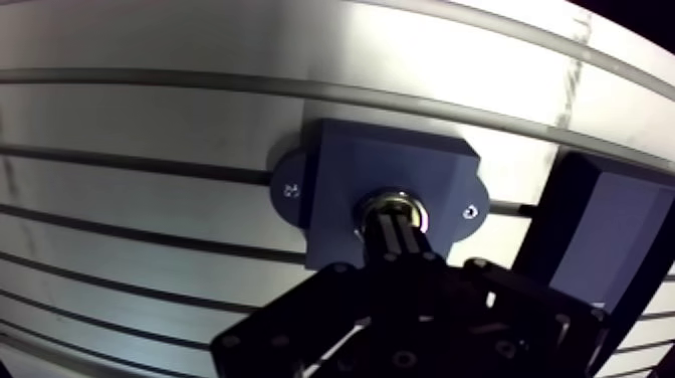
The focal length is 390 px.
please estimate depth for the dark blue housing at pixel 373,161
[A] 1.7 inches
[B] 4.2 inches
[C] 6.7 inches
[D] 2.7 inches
[C]
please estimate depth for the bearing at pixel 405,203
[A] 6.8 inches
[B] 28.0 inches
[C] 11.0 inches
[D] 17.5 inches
[A]
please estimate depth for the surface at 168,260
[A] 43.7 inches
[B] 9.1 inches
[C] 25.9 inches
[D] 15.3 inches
[B]
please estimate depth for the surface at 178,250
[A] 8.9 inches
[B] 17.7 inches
[A]
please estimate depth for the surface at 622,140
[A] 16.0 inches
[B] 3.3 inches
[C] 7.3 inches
[C]
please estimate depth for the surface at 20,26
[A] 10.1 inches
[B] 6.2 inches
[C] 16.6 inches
[B]
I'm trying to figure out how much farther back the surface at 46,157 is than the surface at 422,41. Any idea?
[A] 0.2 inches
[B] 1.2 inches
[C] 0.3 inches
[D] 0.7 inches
[B]
